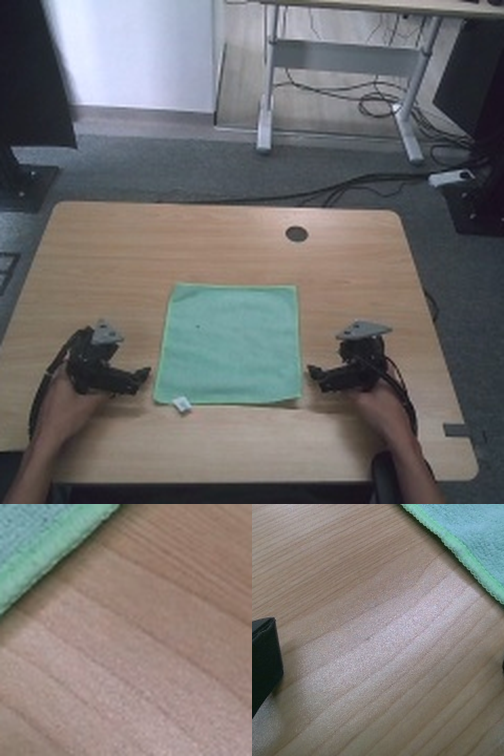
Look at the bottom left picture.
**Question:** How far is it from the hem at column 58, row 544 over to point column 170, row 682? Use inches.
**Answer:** 1.6 in

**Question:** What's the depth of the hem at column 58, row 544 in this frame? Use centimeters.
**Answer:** 12.6 cm

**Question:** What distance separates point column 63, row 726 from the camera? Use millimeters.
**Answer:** 104 mm

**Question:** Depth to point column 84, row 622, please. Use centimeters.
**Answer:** 11.5 cm

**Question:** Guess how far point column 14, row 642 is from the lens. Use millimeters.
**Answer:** 114 mm

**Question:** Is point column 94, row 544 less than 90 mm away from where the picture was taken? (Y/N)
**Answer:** N

